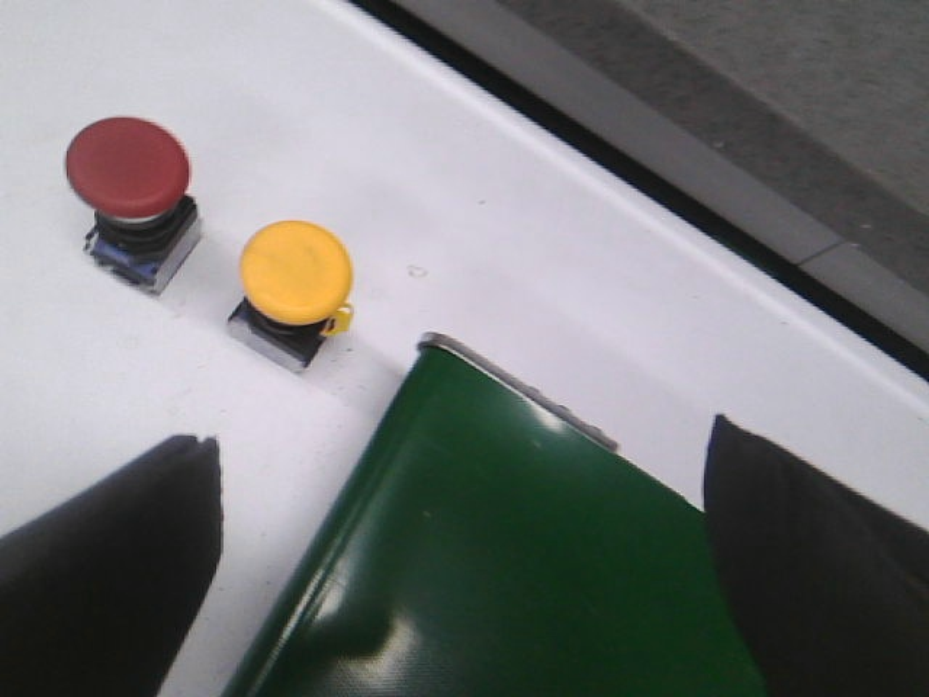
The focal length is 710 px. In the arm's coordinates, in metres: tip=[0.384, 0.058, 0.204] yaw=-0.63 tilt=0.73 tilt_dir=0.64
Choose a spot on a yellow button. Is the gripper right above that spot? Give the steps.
Yellow button: at (295, 265)
Spot straight below the gripper: (351, 543)
Gap right in the image: about -0.027 m
Gap up in the image: about 0.090 m
Image right, in the arm's axes = (cos(yaw), sin(yaw)) = (cos(-0.63), sin(-0.63)) = (0.808, -0.589)
Image up, in the arm's axes = (-sin(yaw), cos(yaw)) = (0.589, 0.808)
Move = gap right * image right + gap up * image up = -0.027 * (0.808, -0.589) + 0.090 * (0.589, 0.808) = (0.031, 0.089) m
New position = tip + move = (0.384, 0.058) + (0.031, 0.089) = (0.415, 0.147) m
Distance to move = sqrt(0.031^2 + 0.089^2) = 0.094 m
Lined up (within 0.02 m)? 0.094 >= 0.02, so no
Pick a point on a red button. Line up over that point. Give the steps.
Red button: at (127, 166)
Spot straight below the gripper: (351, 543)
Gap right in the image: about -0.083 m
Gap up in the image: about 0.116 m
Image right, in the arm's axes = (cos(yaw), sin(yaw)) = (cos(-0.63), sin(-0.63)) = (0.808, -0.589)
Image up, in the arm's axes = (-sin(yaw), cos(yaw)) = (0.589, 0.808)
Move = gap right * image right + gap up * image up = -0.083 * (0.808, -0.589) + 0.116 * (0.589, 0.808) = (0.001, 0.143) m
New position = tip + move = (0.384, 0.058) + (0.001, 0.143) = (0.385, 0.201) m
Distance to move = sqrt(0.001^2 + 0.143^2) = 0.143 m
Lined up before the move (within 0.02 m)? 0.143 >= 0.02, so no
